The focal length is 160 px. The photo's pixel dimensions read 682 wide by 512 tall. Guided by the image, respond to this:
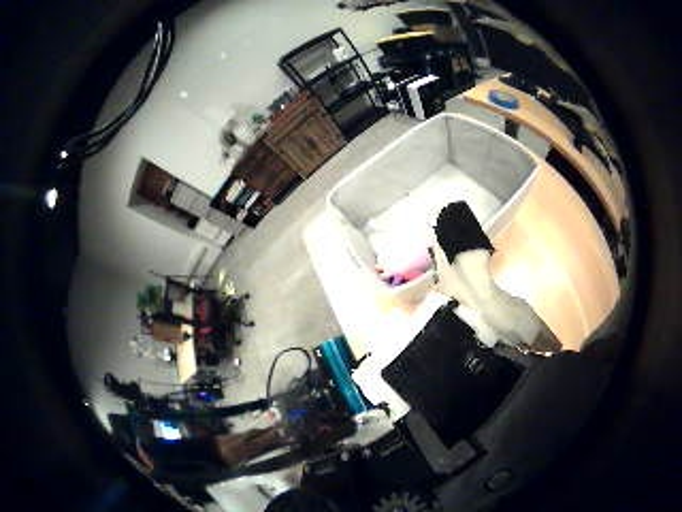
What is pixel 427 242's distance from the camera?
25.8 cm

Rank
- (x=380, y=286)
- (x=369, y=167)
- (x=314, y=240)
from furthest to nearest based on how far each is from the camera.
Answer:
(x=314, y=240), (x=369, y=167), (x=380, y=286)

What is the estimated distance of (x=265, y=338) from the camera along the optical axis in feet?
4.96

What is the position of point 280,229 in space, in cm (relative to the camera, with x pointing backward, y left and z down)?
(-201.4, 77.7, -29.0)

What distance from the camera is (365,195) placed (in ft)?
1.12

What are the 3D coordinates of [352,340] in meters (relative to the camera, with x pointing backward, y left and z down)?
(-0.348, -0.029, 0.207)

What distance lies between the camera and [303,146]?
176.3cm

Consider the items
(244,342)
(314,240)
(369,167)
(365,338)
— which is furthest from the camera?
(244,342)

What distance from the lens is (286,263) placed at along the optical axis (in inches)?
67.53

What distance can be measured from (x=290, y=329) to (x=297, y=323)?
10.6cm

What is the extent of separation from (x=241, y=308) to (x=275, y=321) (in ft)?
2.58

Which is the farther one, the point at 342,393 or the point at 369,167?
the point at 342,393

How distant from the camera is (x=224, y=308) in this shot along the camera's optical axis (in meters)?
1.96

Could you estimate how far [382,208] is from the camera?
388mm

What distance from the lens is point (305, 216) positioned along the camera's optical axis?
5.963 feet

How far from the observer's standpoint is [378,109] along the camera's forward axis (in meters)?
1.88

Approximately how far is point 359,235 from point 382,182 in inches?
5.08

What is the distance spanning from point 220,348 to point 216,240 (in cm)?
197.9

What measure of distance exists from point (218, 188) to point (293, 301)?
194.3 cm

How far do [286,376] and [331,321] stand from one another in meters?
0.75

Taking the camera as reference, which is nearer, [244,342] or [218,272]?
[244,342]

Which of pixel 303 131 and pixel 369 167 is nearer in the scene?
pixel 369 167

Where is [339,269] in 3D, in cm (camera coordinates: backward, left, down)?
(-43.3, 0.1, 4.9)
